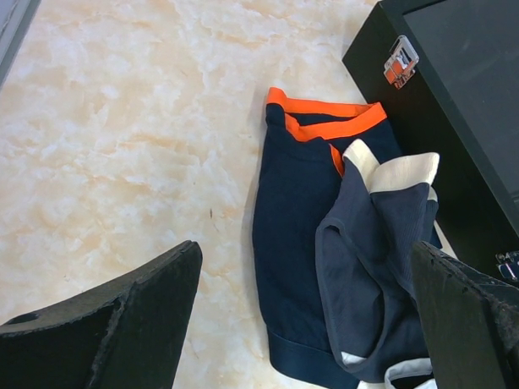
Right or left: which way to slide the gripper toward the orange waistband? Right
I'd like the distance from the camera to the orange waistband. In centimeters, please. 41.5 cm
